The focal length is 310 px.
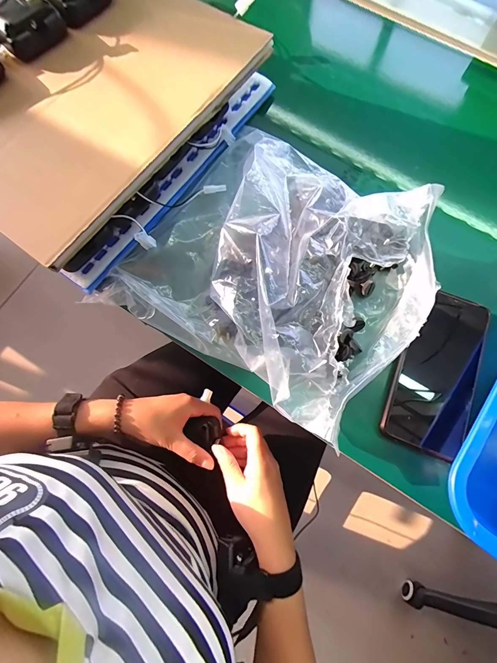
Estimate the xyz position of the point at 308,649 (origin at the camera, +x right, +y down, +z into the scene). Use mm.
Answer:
(59, 310, 305)

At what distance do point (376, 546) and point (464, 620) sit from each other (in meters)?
0.27

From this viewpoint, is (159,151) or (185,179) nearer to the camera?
(159,151)

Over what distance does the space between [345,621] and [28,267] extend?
5.020 feet

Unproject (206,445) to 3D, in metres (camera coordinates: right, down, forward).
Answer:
(-0.054, 0.147, 0.405)

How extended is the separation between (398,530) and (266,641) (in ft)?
2.78

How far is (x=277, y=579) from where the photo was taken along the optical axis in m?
0.31

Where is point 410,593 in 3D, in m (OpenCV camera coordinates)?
(0.457, 0.741, 0.886)

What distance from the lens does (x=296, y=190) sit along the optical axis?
33.6 centimetres

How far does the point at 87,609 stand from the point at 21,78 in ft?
1.70

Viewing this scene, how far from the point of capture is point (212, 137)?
382 millimetres

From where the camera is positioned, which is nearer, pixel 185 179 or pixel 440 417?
pixel 440 417

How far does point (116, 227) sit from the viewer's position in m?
0.34

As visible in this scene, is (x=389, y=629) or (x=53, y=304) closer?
(x=389, y=629)

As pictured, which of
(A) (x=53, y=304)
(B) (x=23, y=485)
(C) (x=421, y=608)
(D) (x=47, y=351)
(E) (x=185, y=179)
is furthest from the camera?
(D) (x=47, y=351)

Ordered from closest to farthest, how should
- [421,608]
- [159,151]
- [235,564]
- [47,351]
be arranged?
[159,151] → [235,564] → [421,608] → [47,351]

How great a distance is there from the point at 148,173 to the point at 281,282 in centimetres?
17.2

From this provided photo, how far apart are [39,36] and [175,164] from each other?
177 mm

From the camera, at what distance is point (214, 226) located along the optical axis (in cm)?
32.9

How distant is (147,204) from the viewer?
1.133 feet

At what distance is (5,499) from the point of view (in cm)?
21.4

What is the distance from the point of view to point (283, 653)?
30.0 centimetres

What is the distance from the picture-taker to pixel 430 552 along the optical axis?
0.94 meters
